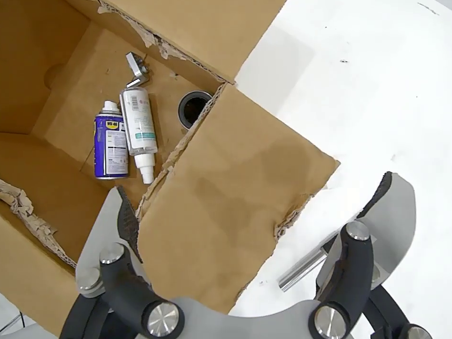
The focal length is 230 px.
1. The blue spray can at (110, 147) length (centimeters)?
11
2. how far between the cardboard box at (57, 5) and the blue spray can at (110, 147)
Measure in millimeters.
203
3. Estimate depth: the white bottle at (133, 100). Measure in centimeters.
32
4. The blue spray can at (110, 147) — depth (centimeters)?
32
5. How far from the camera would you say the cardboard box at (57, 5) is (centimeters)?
29
